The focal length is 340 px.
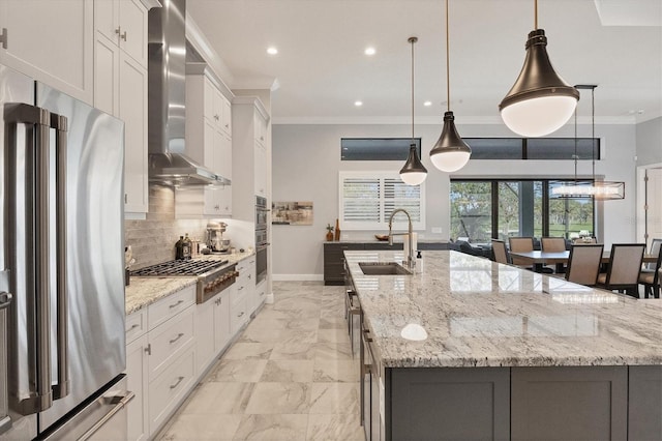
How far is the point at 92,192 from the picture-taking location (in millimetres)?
1230

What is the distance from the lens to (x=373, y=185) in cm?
699

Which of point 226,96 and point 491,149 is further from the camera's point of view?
point 491,149

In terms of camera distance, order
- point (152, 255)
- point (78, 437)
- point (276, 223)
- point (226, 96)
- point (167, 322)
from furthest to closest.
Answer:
point (276, 223) → point (226, 96) → point (152, 255) → point (167, 322) → point (78, 437)

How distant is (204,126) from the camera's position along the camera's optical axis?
335cm

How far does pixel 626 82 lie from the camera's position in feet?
17.0

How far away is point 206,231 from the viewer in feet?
13.8

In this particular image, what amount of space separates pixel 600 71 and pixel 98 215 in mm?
6300

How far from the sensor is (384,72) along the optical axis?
484 cm

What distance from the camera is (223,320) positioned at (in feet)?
10.0

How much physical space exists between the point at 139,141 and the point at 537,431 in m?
2.42

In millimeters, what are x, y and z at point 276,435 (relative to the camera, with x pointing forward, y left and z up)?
(2021, 327, -1294)

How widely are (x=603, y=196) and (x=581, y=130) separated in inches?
101

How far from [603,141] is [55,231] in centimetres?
907

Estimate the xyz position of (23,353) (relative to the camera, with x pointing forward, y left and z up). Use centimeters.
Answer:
(94, 86, -37)

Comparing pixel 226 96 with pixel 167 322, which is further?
pixel 226 96

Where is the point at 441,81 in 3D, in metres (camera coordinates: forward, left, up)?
(5.13, -1.69, 2.13)

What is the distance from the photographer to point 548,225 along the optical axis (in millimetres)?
7199

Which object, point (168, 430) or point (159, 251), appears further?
point (159, 251)

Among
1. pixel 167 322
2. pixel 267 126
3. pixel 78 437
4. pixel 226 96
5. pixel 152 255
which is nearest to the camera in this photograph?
pixel 78 437

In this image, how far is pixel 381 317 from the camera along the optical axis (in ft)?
4.33

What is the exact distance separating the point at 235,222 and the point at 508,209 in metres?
5.83

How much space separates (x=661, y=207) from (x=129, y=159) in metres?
9.10
